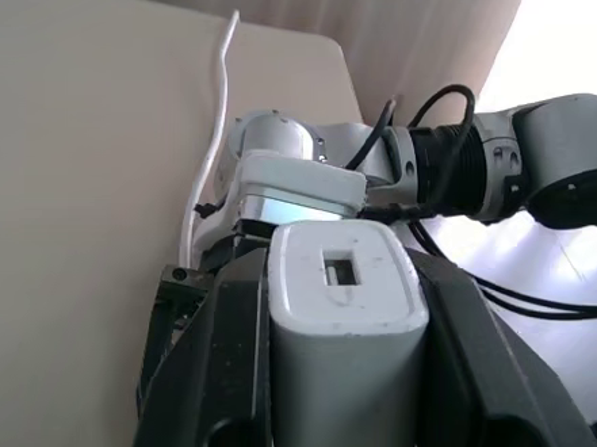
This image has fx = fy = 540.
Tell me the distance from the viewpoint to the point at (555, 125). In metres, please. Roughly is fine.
Approx. 0.31 metres.
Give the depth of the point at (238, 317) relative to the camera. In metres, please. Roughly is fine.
Approx. 0.07 metres.
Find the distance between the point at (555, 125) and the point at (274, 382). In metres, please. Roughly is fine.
Approx. 0.30 metres.
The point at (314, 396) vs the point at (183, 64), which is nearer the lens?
The point at (314, 396).
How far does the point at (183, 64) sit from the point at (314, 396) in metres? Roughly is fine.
Approx. 0.50 metres.
